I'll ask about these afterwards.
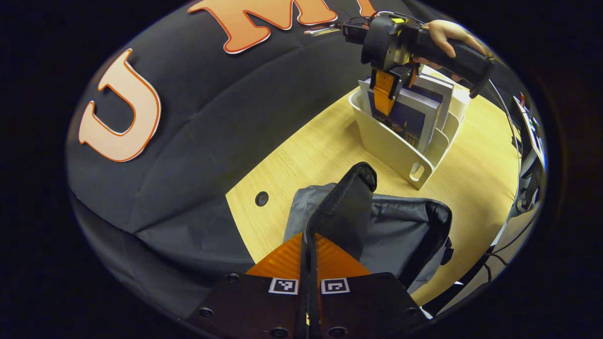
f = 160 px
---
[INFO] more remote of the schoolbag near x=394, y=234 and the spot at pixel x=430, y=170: The schoolbag near x=394, y=234.
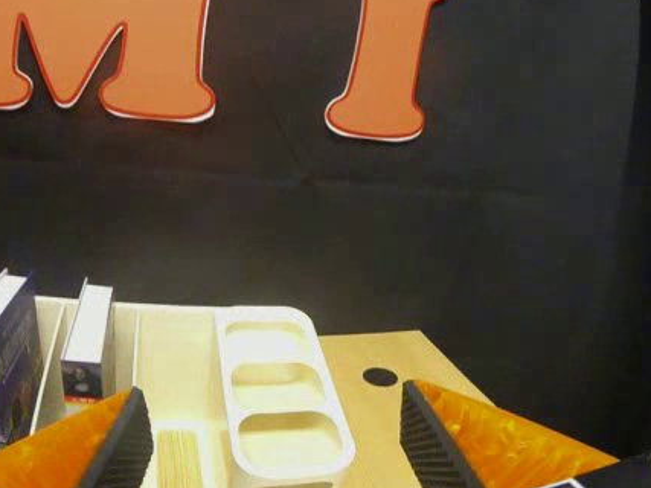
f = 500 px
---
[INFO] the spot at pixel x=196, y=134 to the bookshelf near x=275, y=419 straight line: 16.2in.
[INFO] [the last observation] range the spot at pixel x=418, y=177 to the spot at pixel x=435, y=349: 13.6in.
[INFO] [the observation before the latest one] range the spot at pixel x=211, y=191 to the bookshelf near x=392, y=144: 24.4in.
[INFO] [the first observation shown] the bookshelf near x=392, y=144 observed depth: 11.7in.
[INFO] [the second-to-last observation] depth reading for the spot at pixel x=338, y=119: 21.4in.
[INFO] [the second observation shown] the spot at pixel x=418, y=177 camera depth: 29.2in.
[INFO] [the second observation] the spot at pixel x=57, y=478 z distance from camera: 3.5in.
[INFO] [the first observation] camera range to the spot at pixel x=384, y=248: 11.2in.
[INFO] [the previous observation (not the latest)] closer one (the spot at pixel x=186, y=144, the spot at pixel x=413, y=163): The spot at pixel x=413, y=163.
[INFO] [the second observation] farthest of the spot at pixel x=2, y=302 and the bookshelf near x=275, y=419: The bookshelf near x=275, y=419.
